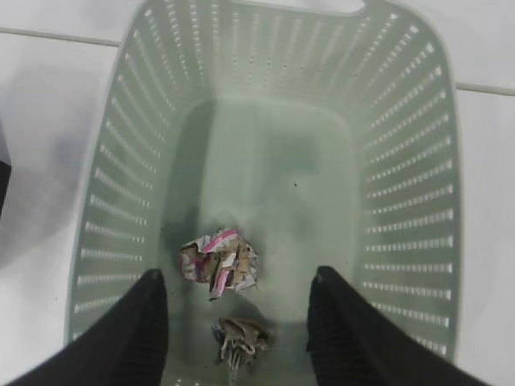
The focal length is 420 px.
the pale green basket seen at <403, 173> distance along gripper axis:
11 cm
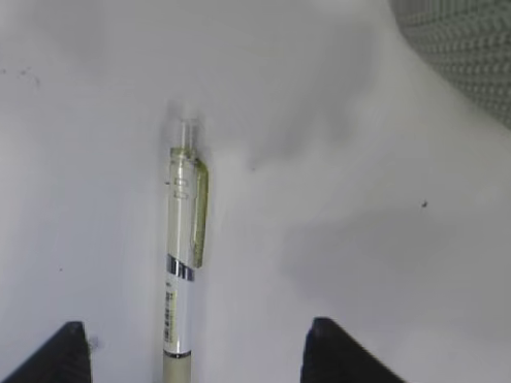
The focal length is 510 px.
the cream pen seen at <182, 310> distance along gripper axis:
8 cm
